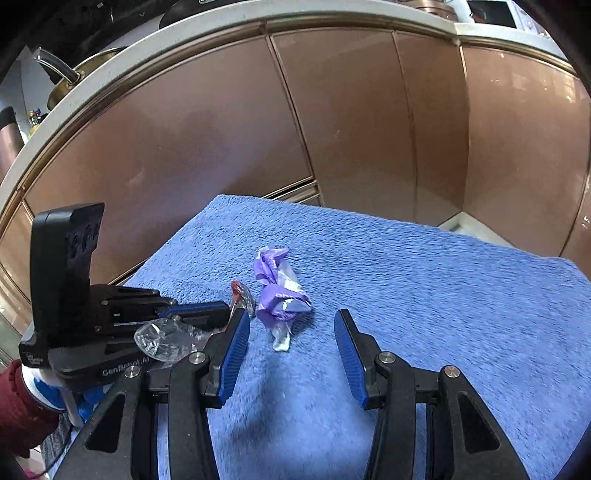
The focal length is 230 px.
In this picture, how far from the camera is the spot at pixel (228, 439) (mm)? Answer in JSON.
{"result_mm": 109}

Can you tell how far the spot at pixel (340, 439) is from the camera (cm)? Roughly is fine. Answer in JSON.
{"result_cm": 10}

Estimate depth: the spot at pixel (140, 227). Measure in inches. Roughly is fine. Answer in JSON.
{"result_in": 14}

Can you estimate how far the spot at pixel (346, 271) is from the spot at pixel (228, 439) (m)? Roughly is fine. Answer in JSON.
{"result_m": 0.16}

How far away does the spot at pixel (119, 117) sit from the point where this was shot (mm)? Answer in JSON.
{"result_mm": 235}

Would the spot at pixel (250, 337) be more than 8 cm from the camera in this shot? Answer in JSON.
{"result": true}

